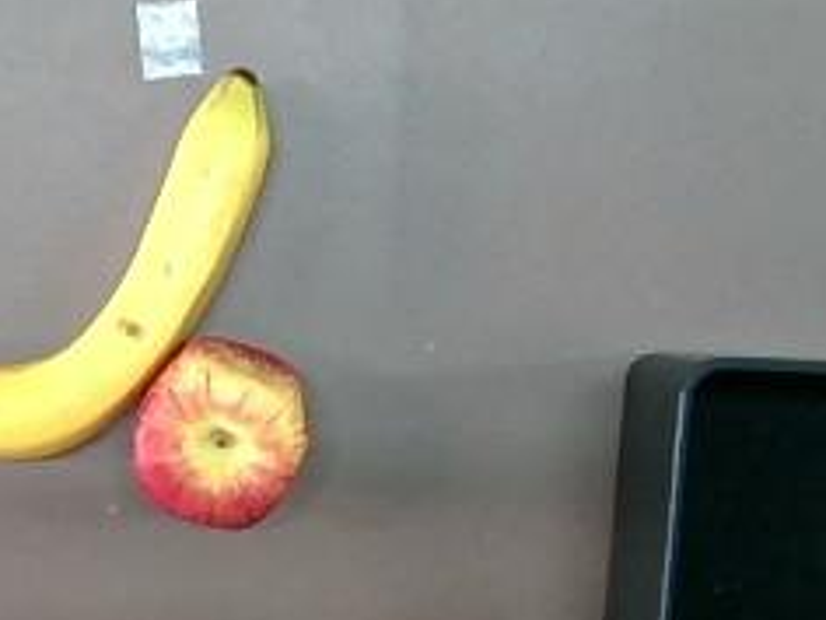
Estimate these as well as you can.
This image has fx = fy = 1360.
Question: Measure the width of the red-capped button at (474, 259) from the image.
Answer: I can't see the red-capped button here.

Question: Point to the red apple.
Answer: (218, 432)

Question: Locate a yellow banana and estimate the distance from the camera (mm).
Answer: (110, 317), 520mm

